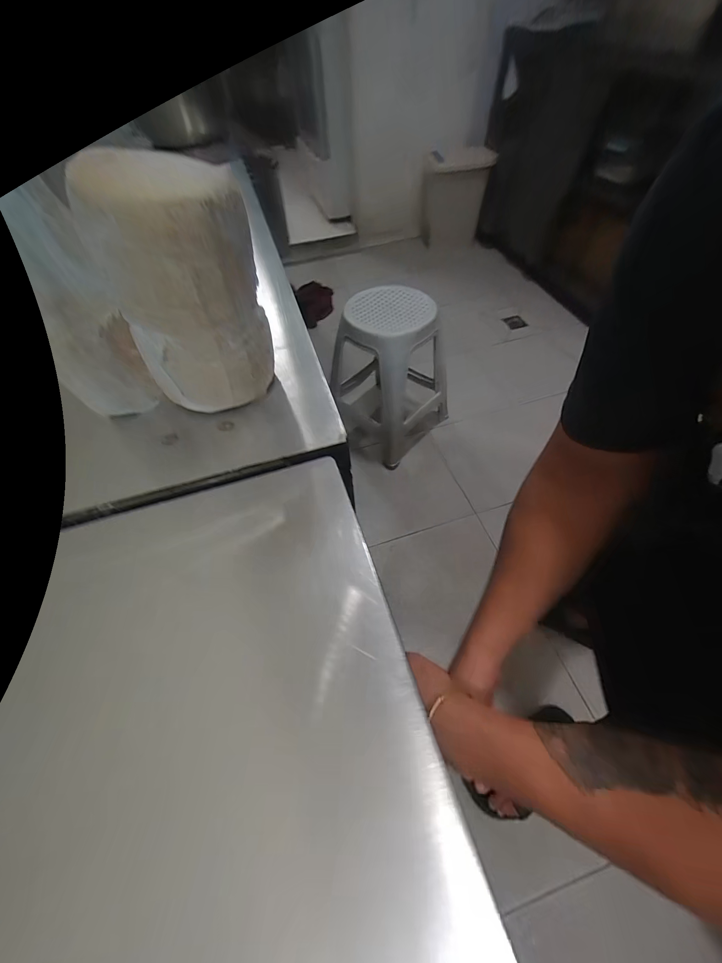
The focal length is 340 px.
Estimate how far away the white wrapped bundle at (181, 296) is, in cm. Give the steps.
Edge pixels: (142, 149), (208, 412)
Real size ≈ 19.1 cm
Apparent size = sqrt((208 - 142)^2 + (412 - 149)^2) = 271 px
Depth = focal length * real size / apparent size = 340 * 19.1 / 271 = 24.0 cm
